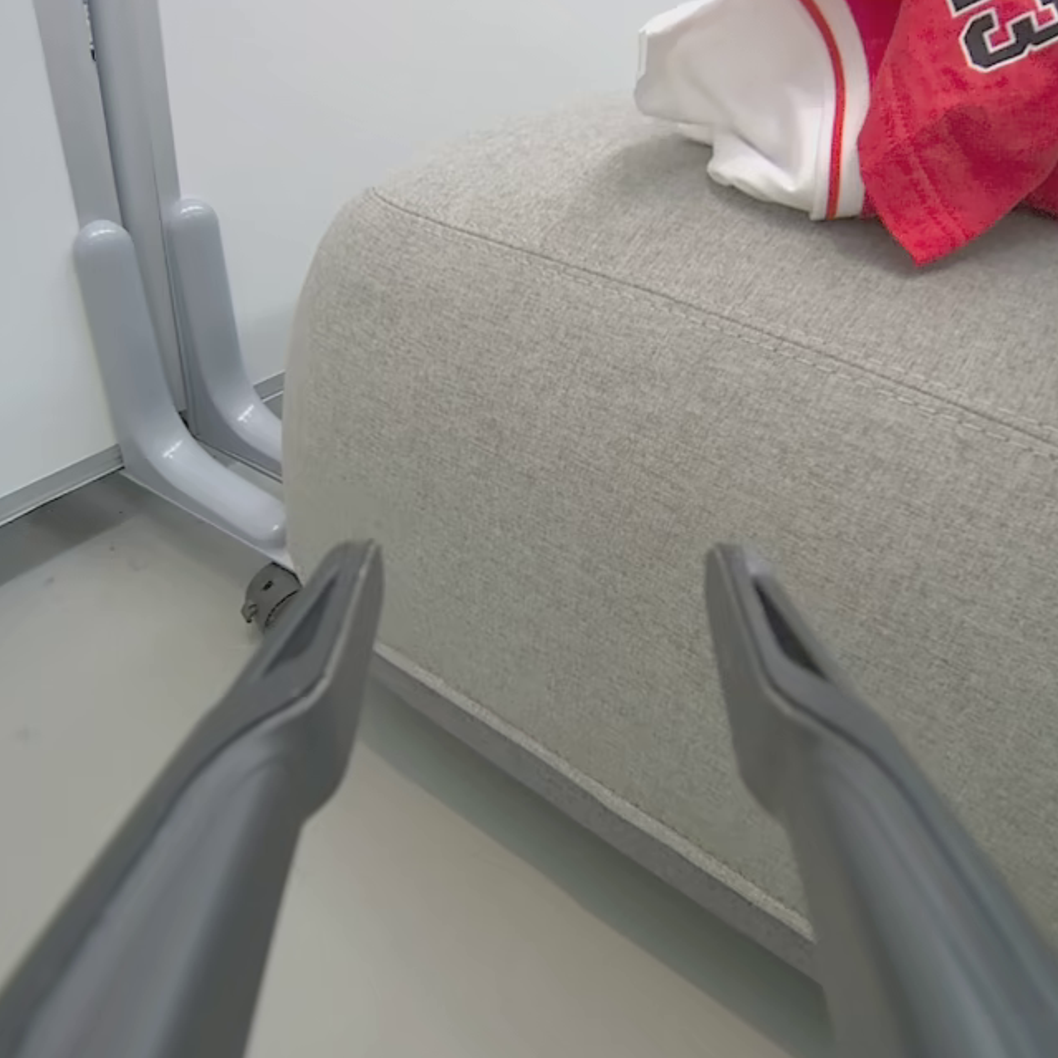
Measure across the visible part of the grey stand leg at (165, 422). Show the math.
Physical size ≈ 19.8 cm
Edges: (74, 260), (229, 534)
Apparent size = √((229 − 74)² + (534 − 260)²) = 315 px
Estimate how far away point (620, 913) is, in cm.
43.4
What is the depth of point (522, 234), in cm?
30.7
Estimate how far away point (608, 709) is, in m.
0.327
